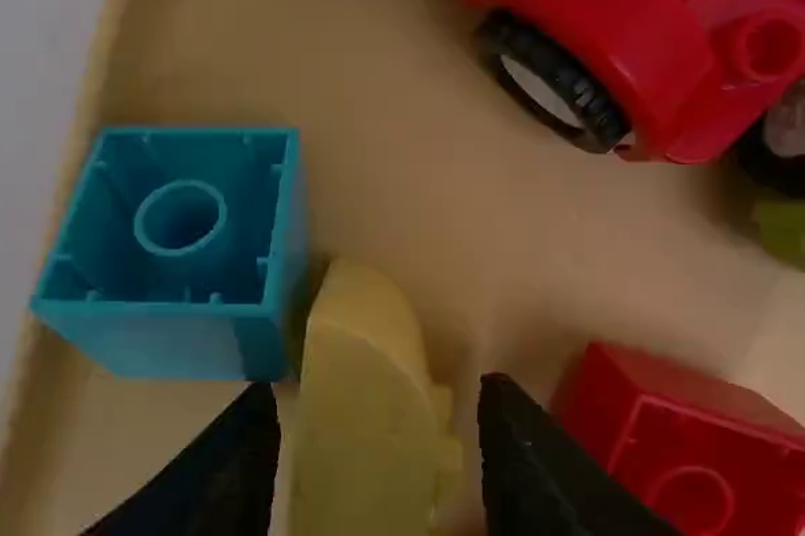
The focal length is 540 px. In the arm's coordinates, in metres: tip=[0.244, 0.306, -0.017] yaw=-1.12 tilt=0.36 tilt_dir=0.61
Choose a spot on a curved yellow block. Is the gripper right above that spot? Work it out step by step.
Curved yellow block: at (354, 432)
Where the gripper would land: (380, 406)
Offset right in the image ≈ -0.003 m
Offset up in the image ≈ 0.006 m, after correcting for the viewing angle (in raw pixels, the point is below the landing spot)
Image right, in the arm's axes = (cos(yaw), sin(yaw)) = (cos(-1.12), sin(-1.12)) = (0.436, -0.900)
Image up, in the arm's axes = (-sin(yaw), cos(yaw)) = (0.900, 0.436)
Move = offset right × image right + offset up × image up = -0.003 × (0.436, -0.900) + 0.006 × (0.900, 0.436) = (0.004, 0.005) m
Target = tip + move = (0.244, 0.306) + (0.004, 0.005) = (0.248, 0.311) m
Length of the move = √(0.004² + 0.005²) = 0.006 m
Lined up (within 0.02 m)? 0.006 < 0.02, so yes
